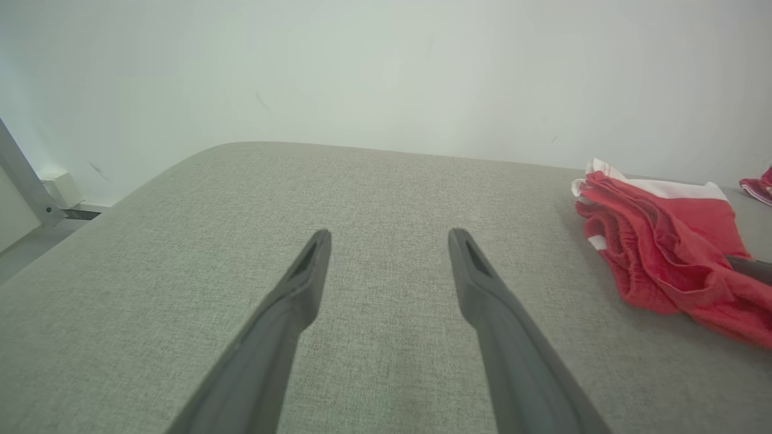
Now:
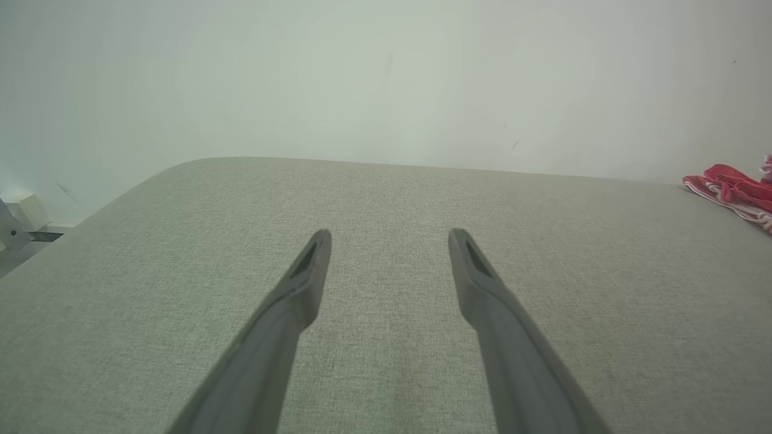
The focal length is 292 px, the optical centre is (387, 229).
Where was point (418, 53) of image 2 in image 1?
[461, 37]
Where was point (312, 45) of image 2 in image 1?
[349, 26]
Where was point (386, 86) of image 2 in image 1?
[424, 71]
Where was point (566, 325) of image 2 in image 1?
[636, 339]
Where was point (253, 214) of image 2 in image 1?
[291, 202]
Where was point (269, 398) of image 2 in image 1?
on the gripper
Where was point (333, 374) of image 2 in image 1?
[387, 380]
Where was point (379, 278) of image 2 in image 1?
[429, 277]
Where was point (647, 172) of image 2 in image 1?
[696, 173]
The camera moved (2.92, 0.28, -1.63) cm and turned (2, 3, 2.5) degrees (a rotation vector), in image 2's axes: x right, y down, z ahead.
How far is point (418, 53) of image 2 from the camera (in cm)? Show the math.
In image 1: (461, 37)
Lens distortion: small
Without the rotation = (461, 37) rotated by (-2, -3, -2.5) degrees = (436, 51)
Disparity in x = 436 − 418 = 18 px
Pixels from centre = 436 − 387 = 49 px
Depth = (focal length × move right − pixels from centre × move ahead) / disparity = (292 × 2.92 − 49 × (-1.63)) / 18 = (852.64 − (-79.87)) / 18 = 932.51 / 18 = 51.8 cm
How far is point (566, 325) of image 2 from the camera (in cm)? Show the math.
In image 1: (636, 339)
Lens distortion: too large to triangulate
Depth ≈ 21.2 cm
